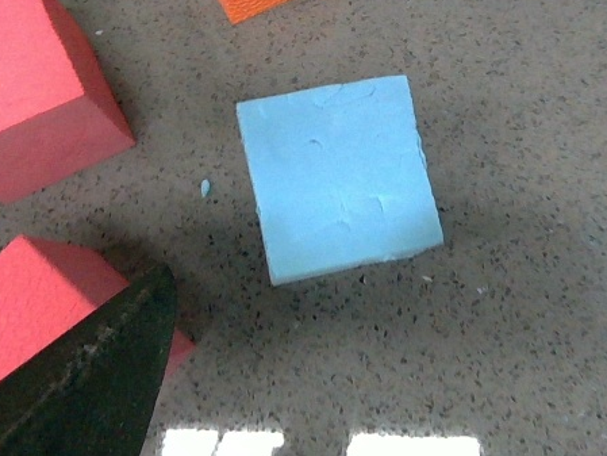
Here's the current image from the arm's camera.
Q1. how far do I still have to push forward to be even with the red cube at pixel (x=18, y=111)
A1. The red cube at pixel (x=18, y=111): 3.3 in.

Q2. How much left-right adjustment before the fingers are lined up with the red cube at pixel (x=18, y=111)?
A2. For the red cube at pixel (x=18, y=111): 4.6 in to the left.

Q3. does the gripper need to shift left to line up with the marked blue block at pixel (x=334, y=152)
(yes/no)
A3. Yes.

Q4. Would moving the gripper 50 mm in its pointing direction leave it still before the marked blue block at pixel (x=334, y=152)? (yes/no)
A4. Yes.

